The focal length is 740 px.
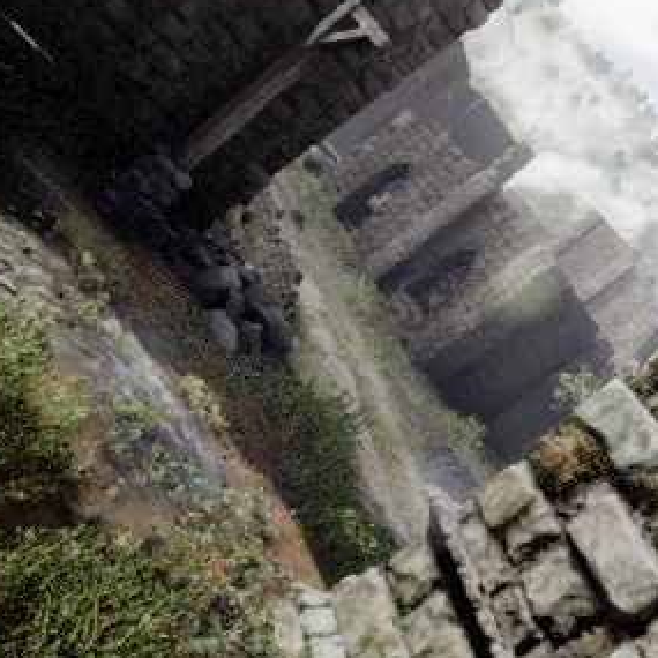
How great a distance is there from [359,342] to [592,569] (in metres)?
13.8

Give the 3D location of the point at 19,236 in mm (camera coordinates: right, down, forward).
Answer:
(-3185, -952, 8899)

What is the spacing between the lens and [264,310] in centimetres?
1355

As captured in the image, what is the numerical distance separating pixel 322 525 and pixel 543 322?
17.3 meters

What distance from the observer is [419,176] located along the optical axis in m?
30.6

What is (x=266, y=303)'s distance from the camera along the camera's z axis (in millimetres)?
14047

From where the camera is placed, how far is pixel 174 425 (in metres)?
8.79

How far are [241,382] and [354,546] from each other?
9.84 feet

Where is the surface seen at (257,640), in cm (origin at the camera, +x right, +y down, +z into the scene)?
(-65, 304, 731)

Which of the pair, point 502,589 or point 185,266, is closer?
point 502,589

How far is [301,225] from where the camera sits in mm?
23992

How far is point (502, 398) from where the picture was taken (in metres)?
27.2

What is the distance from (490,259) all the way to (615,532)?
2045cm

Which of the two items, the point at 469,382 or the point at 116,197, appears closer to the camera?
the point at 116,197

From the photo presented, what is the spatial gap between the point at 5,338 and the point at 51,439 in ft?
3.03

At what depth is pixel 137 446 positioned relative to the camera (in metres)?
7.91

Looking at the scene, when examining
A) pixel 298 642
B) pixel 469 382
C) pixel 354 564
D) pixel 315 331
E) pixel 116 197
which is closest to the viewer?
pixel 298 642

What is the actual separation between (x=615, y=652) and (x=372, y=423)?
1027 cm

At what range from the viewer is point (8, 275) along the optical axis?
8.12 m

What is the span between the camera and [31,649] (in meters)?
4.96

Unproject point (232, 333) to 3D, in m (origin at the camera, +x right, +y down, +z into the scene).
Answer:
(-1.40, 0.10, 12.15)

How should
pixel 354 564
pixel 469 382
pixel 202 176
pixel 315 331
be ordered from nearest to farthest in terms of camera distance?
pixel 354 564 → pixel 202 176 → pixel 315 331 → pixel 469 382

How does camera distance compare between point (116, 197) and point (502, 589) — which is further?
point (116, 197)
